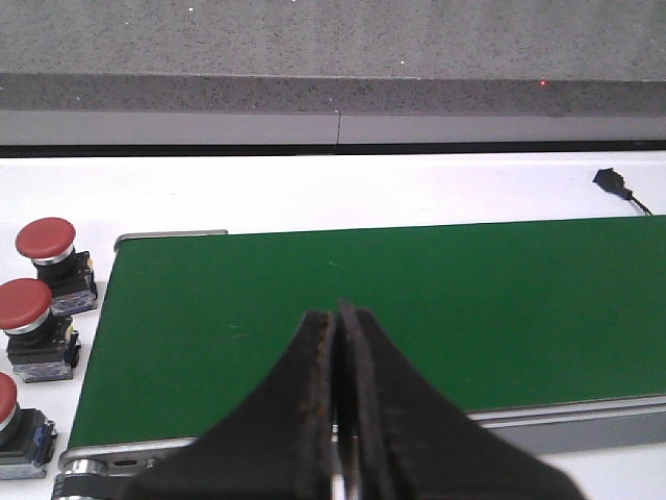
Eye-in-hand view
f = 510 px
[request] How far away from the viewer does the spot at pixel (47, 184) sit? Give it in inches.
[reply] 19.9 inches
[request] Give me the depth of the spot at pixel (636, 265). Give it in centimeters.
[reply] 37.7 centimeters
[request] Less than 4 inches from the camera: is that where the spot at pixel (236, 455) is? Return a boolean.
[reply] true
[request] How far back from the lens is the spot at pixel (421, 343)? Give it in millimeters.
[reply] 319 millimeters
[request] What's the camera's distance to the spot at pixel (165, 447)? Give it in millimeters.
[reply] 266 millimeters
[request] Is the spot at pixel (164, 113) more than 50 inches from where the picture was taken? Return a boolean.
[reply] false
